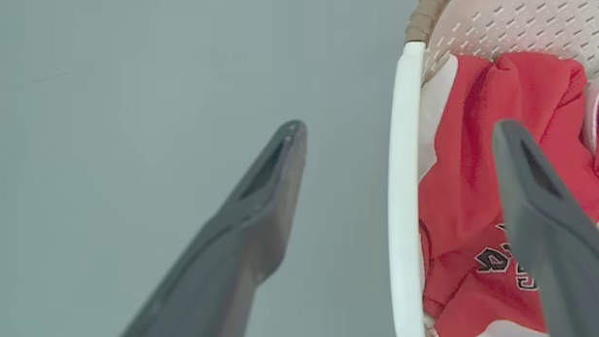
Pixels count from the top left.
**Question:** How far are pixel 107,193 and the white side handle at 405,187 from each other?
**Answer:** 214 mm.

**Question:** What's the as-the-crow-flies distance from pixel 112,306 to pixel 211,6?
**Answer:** 196 mm.

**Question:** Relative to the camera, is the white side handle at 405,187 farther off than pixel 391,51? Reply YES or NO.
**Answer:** NO.

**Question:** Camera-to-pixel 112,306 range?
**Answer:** 306 mm.

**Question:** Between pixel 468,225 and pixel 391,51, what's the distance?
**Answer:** 140 mm.

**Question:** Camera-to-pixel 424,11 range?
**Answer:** 180 mm.

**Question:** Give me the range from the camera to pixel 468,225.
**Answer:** 240 mm.

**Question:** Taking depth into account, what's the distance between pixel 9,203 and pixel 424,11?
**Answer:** 270 mm.

